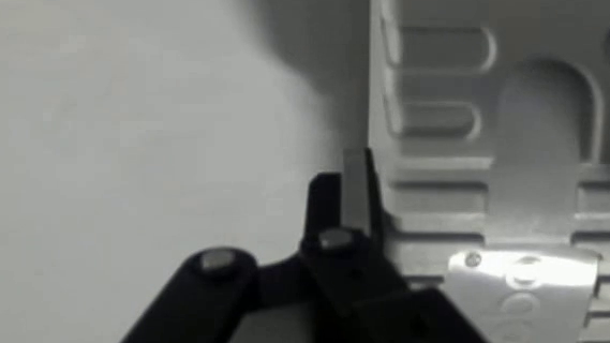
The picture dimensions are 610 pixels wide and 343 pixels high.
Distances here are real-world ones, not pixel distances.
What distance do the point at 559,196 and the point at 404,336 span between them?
0.059 m

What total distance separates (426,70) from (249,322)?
52 mm

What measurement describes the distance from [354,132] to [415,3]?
0.090 metres

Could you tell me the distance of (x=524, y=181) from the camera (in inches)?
5.42

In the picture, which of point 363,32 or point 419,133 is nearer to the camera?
point 419,133

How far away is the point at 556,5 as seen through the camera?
0.409 ft

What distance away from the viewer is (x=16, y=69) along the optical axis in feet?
0.677

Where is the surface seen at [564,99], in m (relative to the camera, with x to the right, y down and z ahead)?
(0.048, -0.013, 0.131)

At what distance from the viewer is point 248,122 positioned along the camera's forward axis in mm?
213

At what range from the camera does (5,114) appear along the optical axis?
0.219 meters

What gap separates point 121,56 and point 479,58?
108 mm

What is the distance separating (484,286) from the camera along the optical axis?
0.147 meters

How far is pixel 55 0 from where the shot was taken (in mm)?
187

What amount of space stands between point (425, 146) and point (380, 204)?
0.020 metres

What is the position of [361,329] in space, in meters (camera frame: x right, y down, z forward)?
(0.008, 0.021, 0.099)

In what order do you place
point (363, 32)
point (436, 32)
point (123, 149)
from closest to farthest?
point (436, 32)
point (363, 32)
point (123, 149)

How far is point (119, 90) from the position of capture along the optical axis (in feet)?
0.685

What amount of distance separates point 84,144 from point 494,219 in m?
0.134

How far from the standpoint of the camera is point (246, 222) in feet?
0.808

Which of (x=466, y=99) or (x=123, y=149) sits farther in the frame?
(x=123, y=149)

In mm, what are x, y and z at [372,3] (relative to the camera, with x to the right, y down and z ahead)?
(15, -38, 163)

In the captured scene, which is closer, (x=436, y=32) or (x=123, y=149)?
(x=436, y=32)

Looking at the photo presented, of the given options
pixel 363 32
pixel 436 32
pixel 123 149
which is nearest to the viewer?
pixel 436 32
